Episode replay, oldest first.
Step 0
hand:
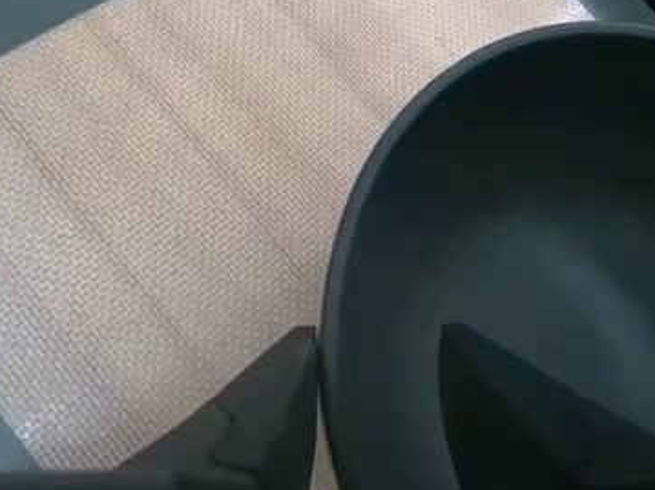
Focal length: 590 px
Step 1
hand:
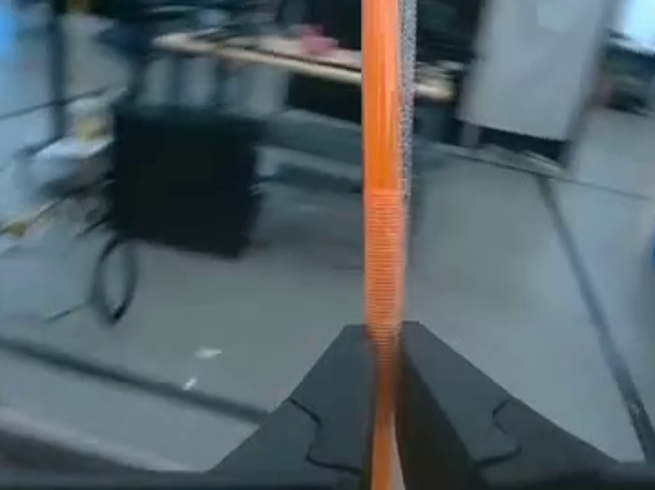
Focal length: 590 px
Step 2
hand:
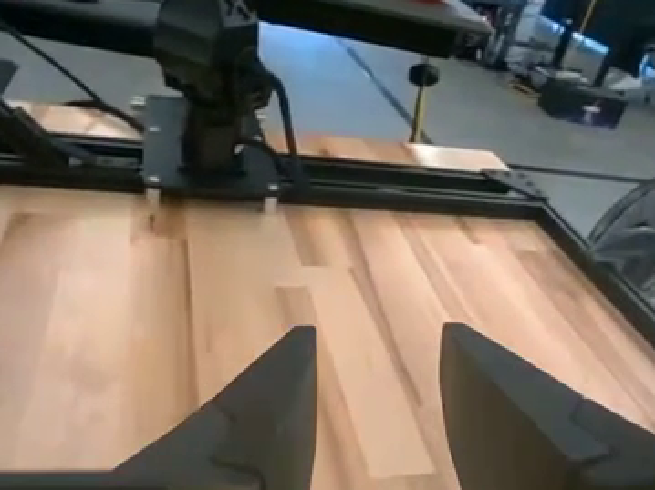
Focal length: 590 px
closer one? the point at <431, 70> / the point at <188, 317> point at <188, 317>
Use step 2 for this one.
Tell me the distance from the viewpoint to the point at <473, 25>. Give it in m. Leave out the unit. 0.832
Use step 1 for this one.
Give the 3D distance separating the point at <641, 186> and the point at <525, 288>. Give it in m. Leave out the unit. 2.407
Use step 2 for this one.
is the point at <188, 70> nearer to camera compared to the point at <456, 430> no
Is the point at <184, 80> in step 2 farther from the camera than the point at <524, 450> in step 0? yes
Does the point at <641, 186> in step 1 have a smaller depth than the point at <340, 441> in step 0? no
